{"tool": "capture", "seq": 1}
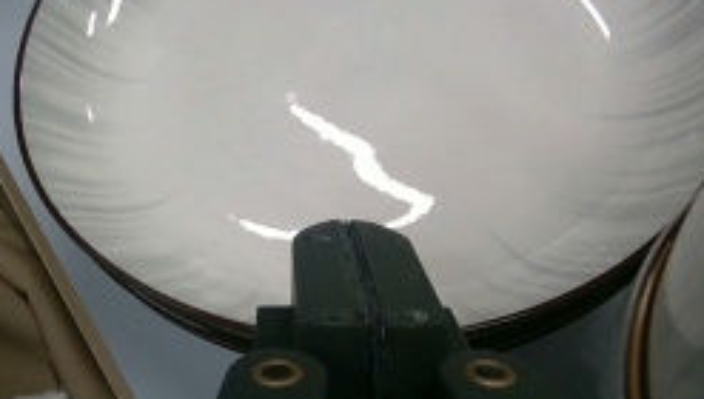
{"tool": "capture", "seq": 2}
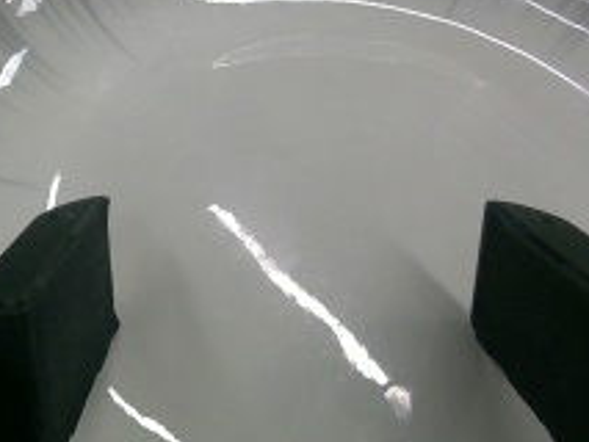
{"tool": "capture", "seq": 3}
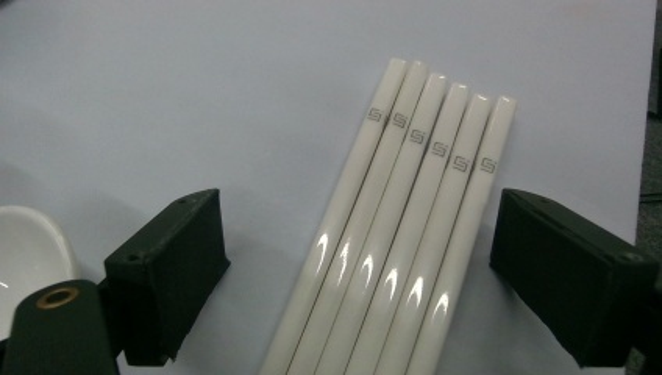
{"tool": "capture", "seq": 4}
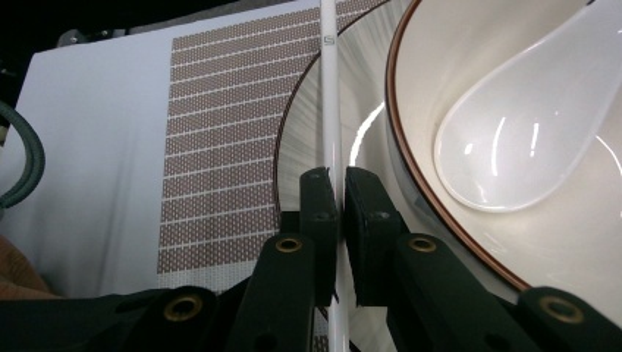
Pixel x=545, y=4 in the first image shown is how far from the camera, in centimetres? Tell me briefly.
It's 20.0 cm away.

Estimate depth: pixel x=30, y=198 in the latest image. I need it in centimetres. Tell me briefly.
Pixel x=30, y=198 in the latest image sits about 18.6 cm away.

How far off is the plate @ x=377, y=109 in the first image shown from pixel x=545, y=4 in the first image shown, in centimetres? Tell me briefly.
They're about 6.2 cm apart.

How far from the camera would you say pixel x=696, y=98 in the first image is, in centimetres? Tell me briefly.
Estimated at 16.0 cm.

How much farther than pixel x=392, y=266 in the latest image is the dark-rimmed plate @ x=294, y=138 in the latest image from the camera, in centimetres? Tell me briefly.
Estimated 5.8 cm.

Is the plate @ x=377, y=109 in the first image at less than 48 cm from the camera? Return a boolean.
True

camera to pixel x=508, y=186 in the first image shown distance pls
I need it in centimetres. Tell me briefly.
17.2 cm from the camera.

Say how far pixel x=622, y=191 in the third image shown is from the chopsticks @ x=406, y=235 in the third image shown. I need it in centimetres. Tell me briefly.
Roughly 7.6 cm.

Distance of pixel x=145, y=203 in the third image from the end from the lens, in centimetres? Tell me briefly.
12.7 cm, roughly.

